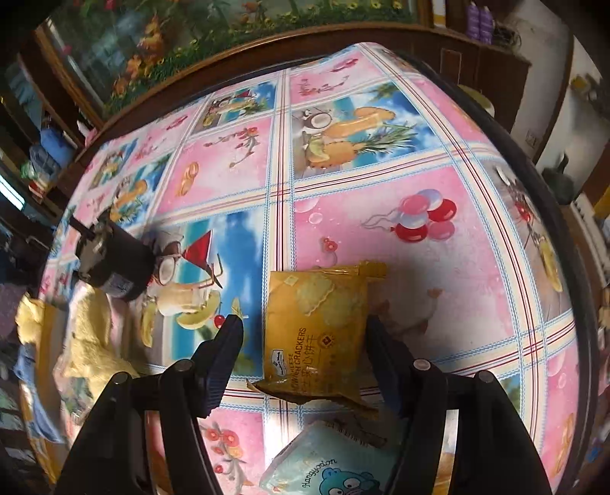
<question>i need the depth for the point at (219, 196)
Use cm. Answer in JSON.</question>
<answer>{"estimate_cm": 19.8}</answer>
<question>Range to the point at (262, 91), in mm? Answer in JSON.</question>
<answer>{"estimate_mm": 291}</answer>
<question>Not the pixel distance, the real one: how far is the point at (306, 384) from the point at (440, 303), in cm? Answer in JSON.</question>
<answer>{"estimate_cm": 8.3}</answer>
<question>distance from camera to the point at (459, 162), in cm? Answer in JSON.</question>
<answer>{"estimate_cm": 13.6}</answer>
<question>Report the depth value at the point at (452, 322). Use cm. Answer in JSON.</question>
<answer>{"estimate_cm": 10.5}</answer>
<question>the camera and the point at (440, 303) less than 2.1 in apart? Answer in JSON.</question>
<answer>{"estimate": false}</answer>
